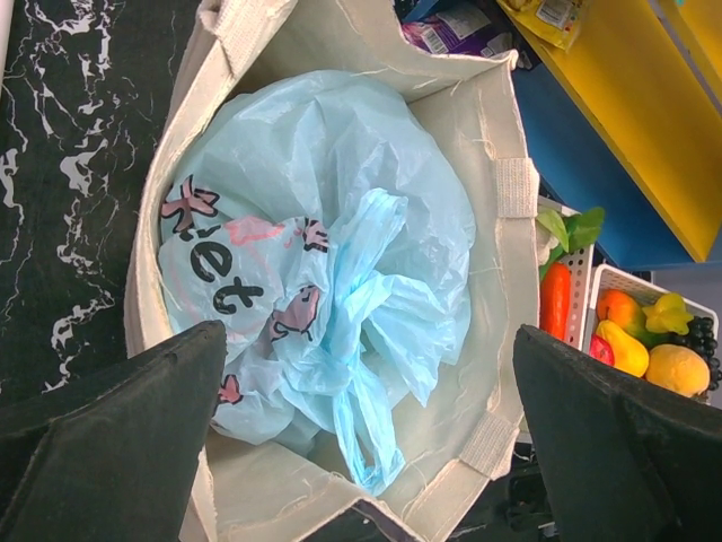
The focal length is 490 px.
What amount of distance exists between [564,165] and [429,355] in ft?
1.77

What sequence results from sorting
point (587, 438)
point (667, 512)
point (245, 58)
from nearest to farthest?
point (667, 512) < point (587, 438) < point (245, 58)

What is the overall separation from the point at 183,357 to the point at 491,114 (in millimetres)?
264

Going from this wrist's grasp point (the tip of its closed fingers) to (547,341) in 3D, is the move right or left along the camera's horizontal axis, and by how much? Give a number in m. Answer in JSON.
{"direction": "right", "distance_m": 0.047}

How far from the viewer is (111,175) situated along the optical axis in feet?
1.55

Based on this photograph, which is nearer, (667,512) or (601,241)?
(667,512)

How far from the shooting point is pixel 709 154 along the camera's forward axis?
2.172 ft

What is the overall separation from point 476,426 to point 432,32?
48.5 cm

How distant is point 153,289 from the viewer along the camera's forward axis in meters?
0.23

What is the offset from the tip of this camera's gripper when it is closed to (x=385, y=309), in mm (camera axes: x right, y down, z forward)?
(13, 5, 148)

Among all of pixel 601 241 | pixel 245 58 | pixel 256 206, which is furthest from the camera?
pixel 601 241

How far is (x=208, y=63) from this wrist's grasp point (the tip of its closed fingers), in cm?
15.4

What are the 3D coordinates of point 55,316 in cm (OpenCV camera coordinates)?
(-27.7, 4.2, 44.6)

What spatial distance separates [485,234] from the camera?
34.0cm

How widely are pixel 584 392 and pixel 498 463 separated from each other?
9.15 inches

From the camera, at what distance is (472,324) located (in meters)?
0.36

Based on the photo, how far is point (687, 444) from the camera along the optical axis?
0.07 meters

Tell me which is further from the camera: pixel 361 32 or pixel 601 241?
pixel 601 241

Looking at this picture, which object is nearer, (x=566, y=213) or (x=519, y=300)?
(x=519, y=300)

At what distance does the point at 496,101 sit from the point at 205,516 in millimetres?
282

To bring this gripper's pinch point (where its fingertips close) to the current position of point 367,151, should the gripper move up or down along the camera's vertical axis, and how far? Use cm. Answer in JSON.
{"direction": "up", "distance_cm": 8.9}

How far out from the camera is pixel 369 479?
30.0 centimetres

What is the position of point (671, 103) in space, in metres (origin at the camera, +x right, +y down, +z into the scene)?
(0.413, -0.222, 0.630)

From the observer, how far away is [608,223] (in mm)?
755

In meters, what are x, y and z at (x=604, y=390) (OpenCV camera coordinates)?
(0.047, 0.023, 0.091)

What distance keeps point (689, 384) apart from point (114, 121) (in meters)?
0.78

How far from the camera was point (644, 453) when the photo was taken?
77mm
